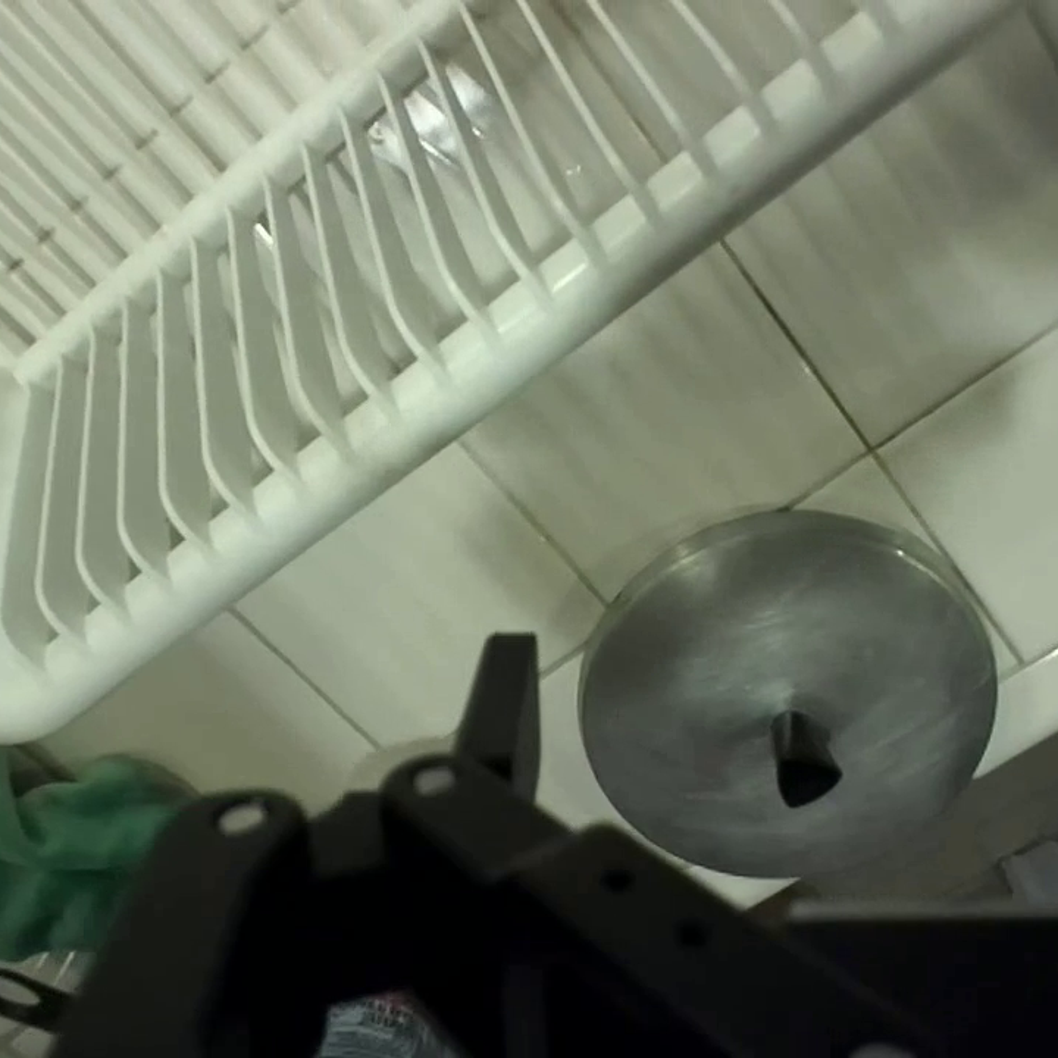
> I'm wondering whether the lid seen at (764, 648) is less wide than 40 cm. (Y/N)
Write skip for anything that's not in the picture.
Y.
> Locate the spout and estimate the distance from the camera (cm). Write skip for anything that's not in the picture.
skip
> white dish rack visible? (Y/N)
Y.
